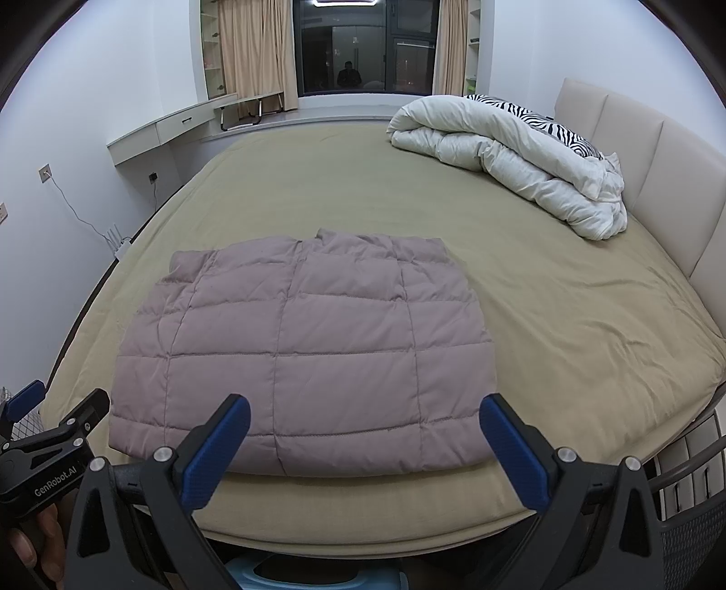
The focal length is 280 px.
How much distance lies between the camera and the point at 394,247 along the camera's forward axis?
1.332ft

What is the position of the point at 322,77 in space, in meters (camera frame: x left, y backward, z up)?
(0.428, -2.086, 2.453)

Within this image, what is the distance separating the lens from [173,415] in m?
0.211

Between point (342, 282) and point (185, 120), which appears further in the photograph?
point (185, 120)

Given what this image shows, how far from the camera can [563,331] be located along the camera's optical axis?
35.9cm

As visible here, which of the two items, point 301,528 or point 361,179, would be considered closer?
point 301,528

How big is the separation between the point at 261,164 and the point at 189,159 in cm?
168.4

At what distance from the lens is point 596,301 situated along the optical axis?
1.347 ft

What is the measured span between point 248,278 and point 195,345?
112 millimetres

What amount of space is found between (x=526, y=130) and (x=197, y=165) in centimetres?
247.0

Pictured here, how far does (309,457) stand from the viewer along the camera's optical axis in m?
0.220

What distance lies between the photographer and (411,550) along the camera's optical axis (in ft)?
0.644

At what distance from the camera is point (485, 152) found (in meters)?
0.737

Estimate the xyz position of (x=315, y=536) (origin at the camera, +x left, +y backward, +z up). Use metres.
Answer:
(0.044, -0.192, -0.203)

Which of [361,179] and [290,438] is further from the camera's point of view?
[361,179]

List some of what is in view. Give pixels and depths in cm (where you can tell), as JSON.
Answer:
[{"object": "zebra-print pillow", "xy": [536, 118], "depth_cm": 65.0}, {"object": "rolled white duvet", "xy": [513, 159], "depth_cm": 68.3}, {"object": "padded headboard", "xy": [658, 150]}]

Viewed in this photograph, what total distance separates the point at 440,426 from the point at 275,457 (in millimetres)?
158

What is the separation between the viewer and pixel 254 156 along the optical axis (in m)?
0.956
